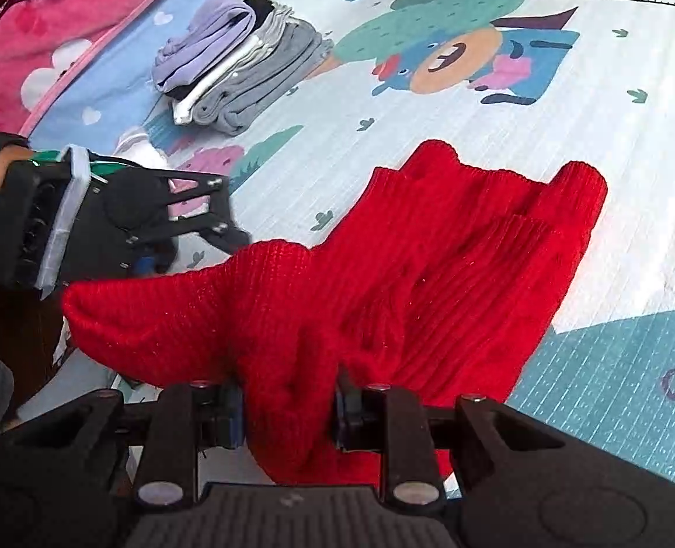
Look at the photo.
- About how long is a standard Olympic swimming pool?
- An Olympic swimming pool is 50 metres long.
- Quick one: the mat at (587, 104) or point (10, 91), which is farther out from the camera?
- Looking at point (10, 91) and the mat at (587, 104), the one further back is point (10, 91).
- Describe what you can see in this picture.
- A black gripper is handling a red knitted garment on a mat printed with cartoons, with another robot gripper to the left and a stack of folded clothes behind.
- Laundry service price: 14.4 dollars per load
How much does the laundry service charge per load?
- 14.4 dollars per load
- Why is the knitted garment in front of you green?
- The knitted garment is red, not green.
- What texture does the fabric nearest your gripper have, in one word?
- Ribbed
- Estimate the true distance between the mat at (587, 104) and the red sweater at (411, 291). (in cm) Roughly is fine.
- The real-world distance between the mat at (587, 104) and the red sweater at (411, 291) is approximately 26 centimetres.
